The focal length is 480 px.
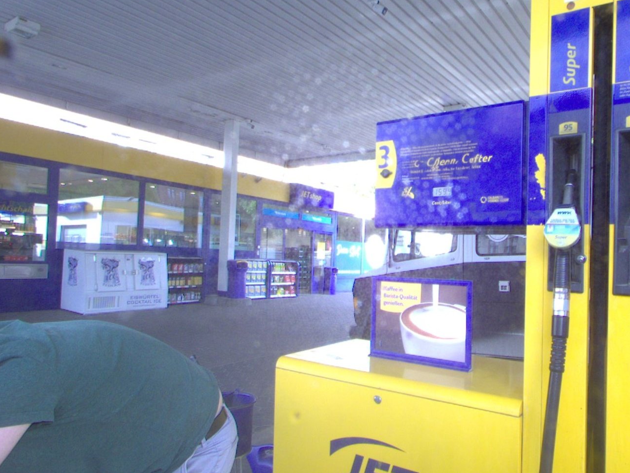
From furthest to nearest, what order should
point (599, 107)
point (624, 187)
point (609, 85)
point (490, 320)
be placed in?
point (490, 320) > point (624, 187) > point (609, 85) > point (599, 107)

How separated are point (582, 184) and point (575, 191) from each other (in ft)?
0.33

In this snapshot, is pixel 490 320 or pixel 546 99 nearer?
pixel 546 99

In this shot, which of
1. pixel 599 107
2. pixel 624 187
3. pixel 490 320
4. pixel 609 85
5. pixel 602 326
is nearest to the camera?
pixel 599 107

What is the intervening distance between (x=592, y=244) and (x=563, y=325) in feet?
13.5

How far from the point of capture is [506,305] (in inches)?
200

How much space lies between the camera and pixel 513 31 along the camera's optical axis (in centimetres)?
111

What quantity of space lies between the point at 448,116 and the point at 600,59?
416mm

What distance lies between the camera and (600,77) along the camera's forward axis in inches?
49.0

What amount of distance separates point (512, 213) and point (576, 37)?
18.9 inches

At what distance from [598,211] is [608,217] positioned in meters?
0.18

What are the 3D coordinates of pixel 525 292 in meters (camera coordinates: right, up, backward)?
(2.33, -0.58, -4.92)

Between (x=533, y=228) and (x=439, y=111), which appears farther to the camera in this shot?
(x=439, y=111)

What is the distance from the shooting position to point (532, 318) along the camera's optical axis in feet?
16.1

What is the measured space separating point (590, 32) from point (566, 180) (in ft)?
1.28

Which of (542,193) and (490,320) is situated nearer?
(542,193)

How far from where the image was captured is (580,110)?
127 centimetres

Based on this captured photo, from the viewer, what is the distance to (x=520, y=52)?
114 centimetres

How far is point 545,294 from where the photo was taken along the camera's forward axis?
480cm

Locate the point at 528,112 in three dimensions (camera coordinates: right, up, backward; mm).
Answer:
(549, 297, -1151)

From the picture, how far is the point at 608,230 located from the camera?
1209mm

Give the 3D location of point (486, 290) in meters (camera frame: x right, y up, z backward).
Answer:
(2.01, -0.58, -5.21)

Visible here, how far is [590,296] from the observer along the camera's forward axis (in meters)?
4.49
